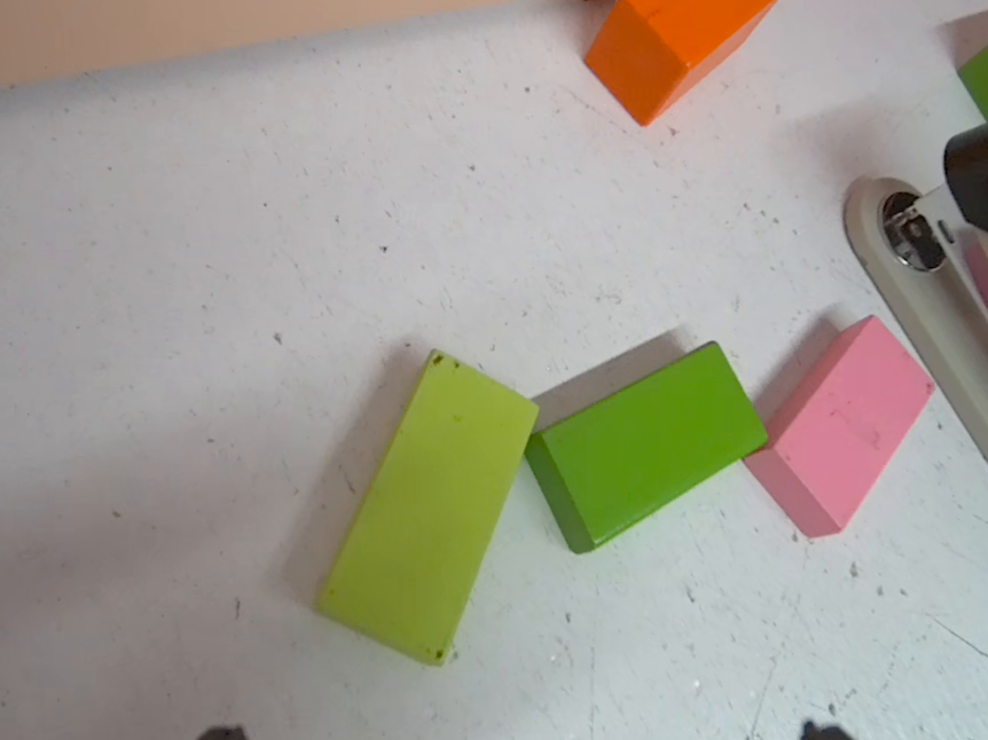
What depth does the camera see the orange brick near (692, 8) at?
22.7 cm

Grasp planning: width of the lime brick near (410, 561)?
2.8 cm

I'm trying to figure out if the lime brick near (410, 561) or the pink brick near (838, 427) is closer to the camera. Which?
the lime brick

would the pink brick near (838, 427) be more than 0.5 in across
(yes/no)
yes

